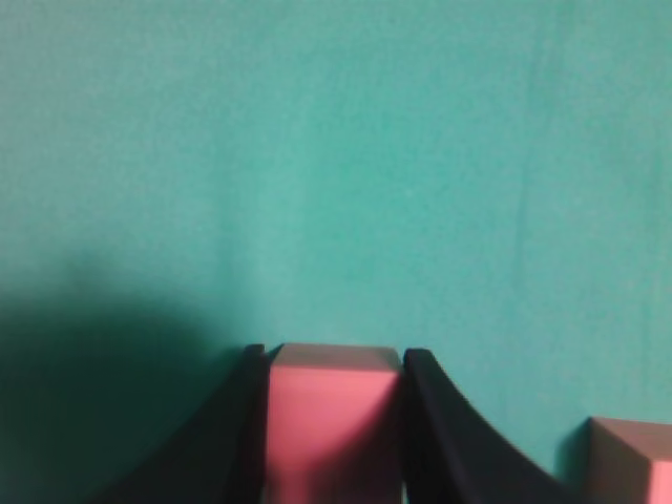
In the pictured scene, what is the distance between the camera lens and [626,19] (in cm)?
13.6

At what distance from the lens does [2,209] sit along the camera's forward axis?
14.2 cm

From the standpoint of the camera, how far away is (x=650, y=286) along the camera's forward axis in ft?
0.44

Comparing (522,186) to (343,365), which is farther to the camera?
(522,186)

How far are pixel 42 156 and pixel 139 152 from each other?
27 mm

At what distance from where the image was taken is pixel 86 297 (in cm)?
14.0

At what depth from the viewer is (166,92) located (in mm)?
140

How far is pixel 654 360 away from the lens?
0.444ft

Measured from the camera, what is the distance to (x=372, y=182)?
0.450 feet

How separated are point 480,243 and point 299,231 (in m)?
0.05

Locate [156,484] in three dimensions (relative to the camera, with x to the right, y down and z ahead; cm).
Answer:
(-2.4, 3.3, 6.8)

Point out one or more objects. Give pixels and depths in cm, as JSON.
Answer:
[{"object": "cube", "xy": [630, 462], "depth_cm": 12.0}]

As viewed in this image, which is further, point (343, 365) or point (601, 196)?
point (601, 196)

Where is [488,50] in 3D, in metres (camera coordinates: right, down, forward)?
(0.040, -0.048, 0.137)

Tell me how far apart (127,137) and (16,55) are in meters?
0.04

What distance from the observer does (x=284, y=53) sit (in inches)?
5.46

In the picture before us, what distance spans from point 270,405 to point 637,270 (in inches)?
3.99
